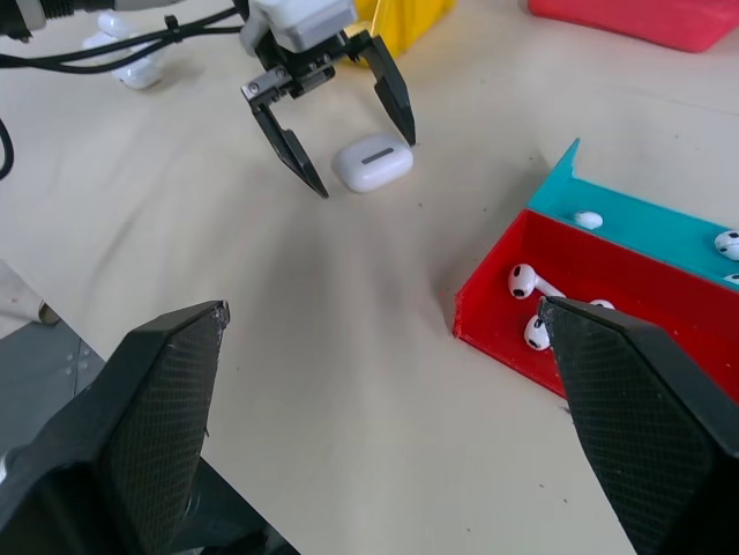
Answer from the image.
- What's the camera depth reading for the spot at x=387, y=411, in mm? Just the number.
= 234
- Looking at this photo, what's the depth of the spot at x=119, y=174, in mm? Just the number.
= 375
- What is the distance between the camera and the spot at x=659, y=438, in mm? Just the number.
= 65
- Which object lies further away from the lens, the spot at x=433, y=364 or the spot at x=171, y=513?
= spot at x=433, y=364
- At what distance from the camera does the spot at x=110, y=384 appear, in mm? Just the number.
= 64
